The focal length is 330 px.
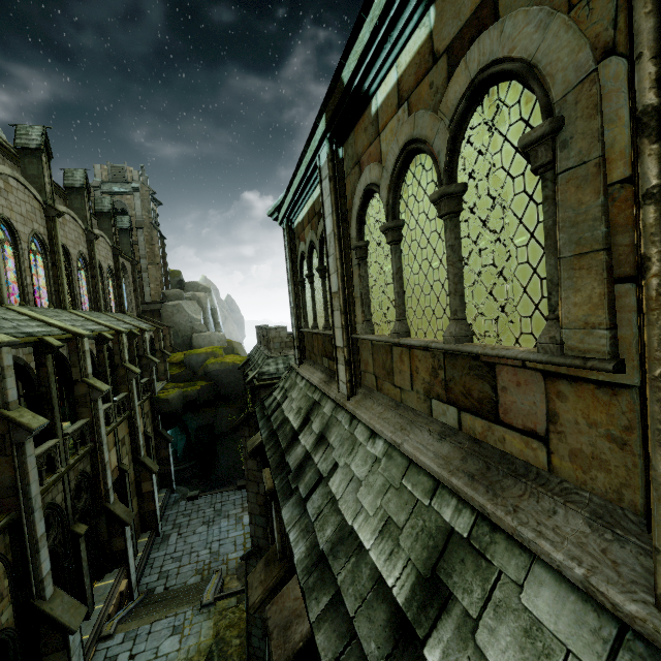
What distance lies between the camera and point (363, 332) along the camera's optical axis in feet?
14.9

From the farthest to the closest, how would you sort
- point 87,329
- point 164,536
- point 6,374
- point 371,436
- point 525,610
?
point 164,536, point 87,329, point 6,374, point 371,436, point 525,610

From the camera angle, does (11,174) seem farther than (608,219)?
Yes

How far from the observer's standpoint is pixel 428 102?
2.77m

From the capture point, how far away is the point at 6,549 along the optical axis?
33.1 ft

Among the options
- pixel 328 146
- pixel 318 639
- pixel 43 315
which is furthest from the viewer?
pixel 43 315

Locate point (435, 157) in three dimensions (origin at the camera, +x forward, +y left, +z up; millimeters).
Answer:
(2752, -873, 1440)

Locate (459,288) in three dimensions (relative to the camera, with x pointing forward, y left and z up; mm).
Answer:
(2693, -1048, 341)

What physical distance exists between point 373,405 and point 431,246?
6.98m

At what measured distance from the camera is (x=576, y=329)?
173cm

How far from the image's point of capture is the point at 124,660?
1222 cm

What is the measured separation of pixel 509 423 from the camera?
2268 millimetres

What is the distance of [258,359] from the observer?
91.4 ft

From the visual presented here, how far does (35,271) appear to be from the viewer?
19.2 metres

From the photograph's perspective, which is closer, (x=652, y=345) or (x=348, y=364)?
(x=652, y=345)

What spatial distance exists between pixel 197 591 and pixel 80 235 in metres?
25.2

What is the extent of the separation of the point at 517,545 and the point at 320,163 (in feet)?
17.3

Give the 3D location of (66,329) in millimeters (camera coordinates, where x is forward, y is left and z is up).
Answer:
(15602, 12457, 24)

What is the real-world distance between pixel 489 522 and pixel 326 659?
5.62ft

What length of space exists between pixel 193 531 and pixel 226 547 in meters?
3.51

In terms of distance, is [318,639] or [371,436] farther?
[371,436]

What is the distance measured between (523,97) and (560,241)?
9.74m

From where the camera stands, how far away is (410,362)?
3.47 metres
